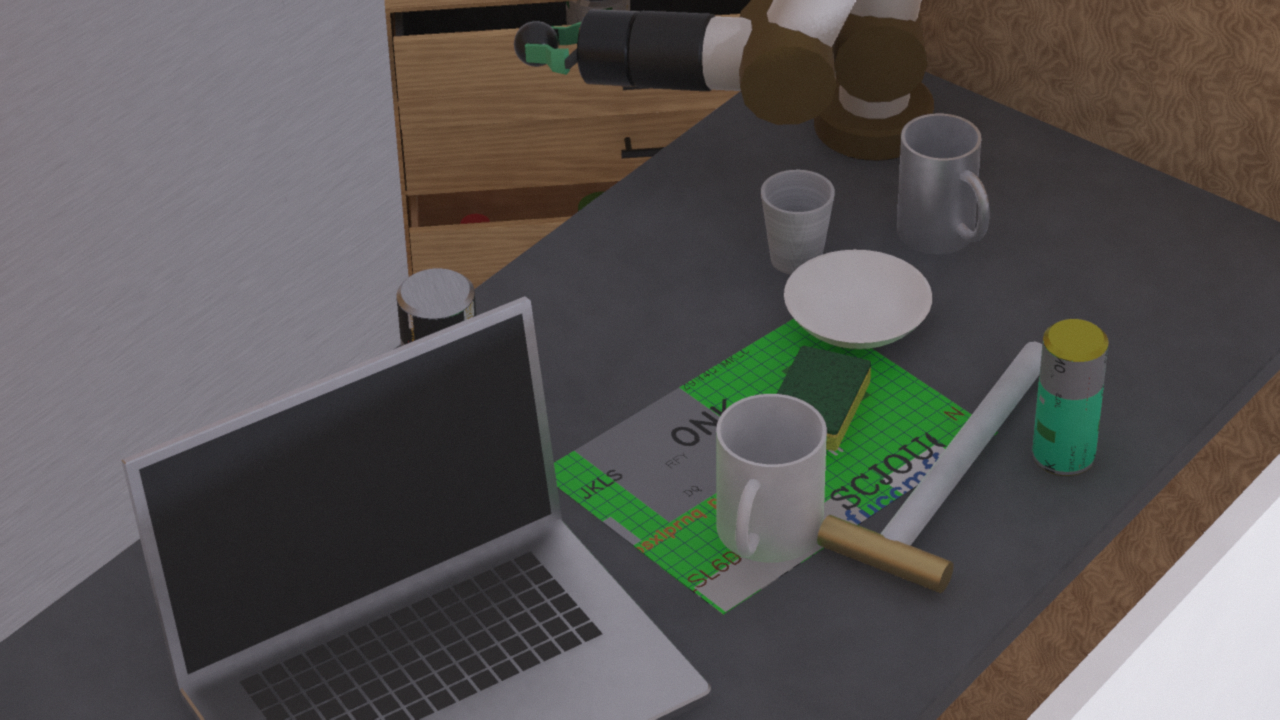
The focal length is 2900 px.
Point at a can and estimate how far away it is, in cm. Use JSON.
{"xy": [1069, 397], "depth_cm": 237.1}
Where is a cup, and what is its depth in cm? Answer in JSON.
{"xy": [796, 216], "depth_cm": 258.9}
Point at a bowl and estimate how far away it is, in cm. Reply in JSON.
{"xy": [858, 298], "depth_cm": 260.9}
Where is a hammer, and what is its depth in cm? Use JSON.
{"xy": [934, 488], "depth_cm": 238.6}
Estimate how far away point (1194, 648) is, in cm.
181.0
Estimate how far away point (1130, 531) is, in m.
3.047
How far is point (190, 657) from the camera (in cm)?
224.1
